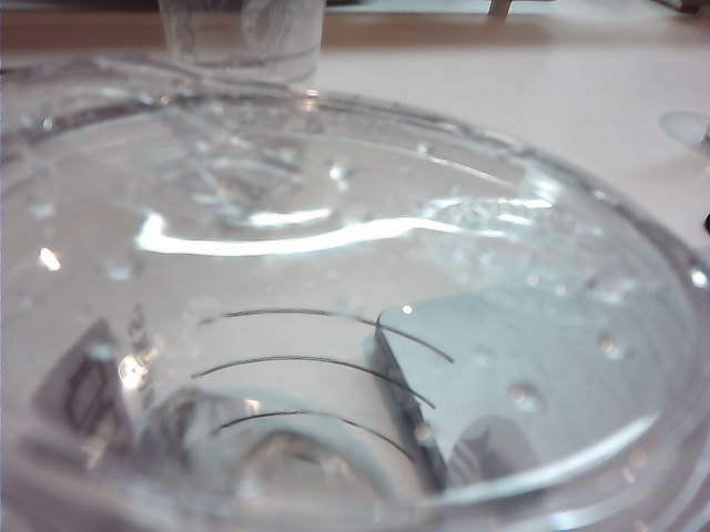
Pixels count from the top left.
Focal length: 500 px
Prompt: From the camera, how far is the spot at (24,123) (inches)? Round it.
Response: Approximately 12 in.

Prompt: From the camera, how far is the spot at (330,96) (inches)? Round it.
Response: Approximately 16 in.

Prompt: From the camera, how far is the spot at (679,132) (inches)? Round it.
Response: Approximately 18 in.

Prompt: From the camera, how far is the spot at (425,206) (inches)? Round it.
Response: Approximately 12 in.

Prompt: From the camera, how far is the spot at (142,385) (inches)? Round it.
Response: Approximately 8 in.

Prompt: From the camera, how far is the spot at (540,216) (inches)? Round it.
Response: Approximately 13 in.

